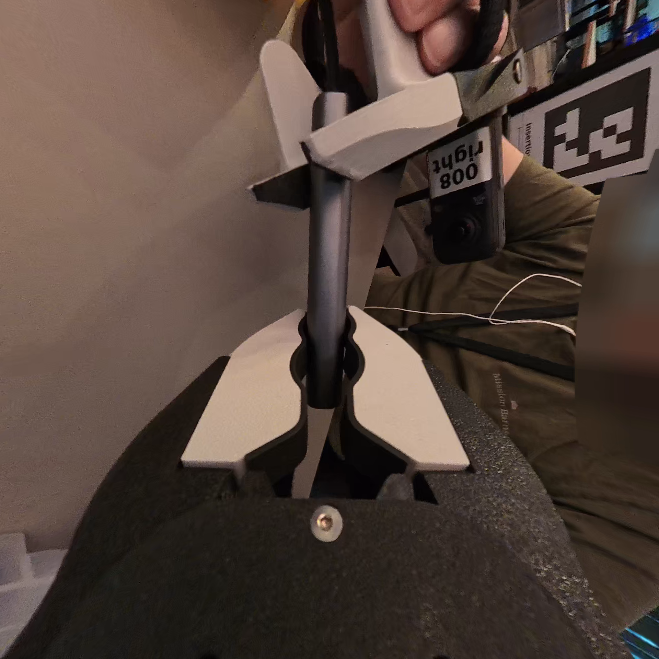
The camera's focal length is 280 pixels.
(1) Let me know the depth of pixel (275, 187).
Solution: 10.3 cm
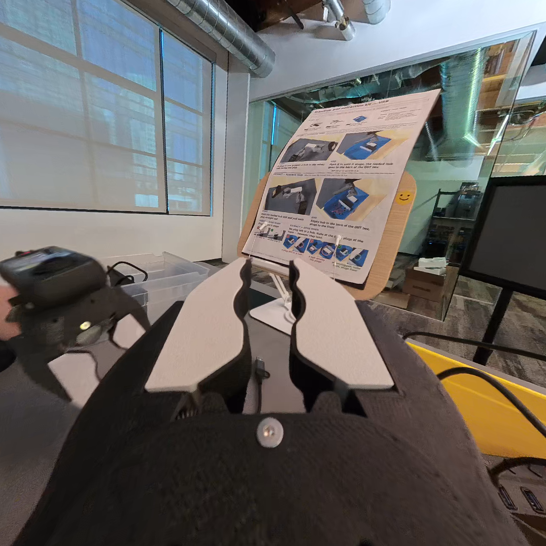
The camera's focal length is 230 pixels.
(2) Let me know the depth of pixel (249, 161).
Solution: 362.4 cm
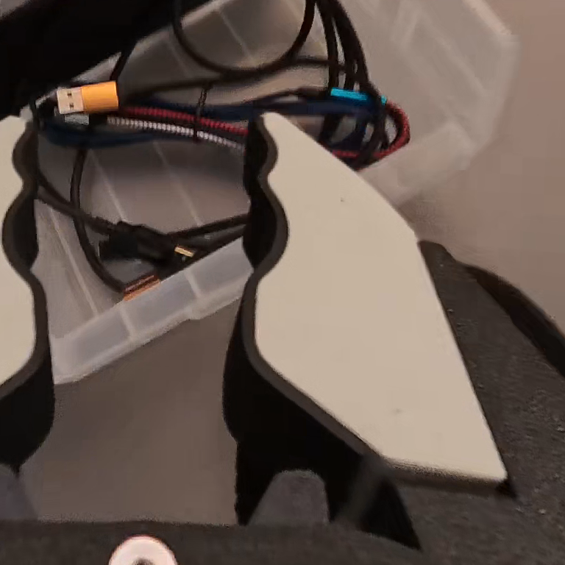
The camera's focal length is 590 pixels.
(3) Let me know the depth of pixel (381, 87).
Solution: 31.7 cm
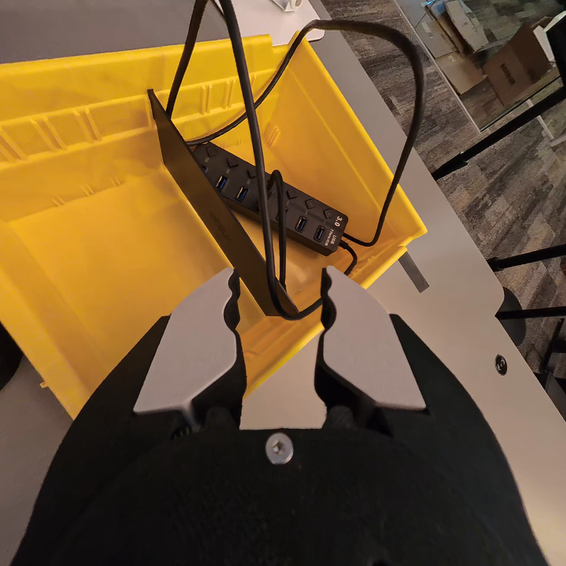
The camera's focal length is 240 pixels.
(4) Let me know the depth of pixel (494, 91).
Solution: 226.9 cm
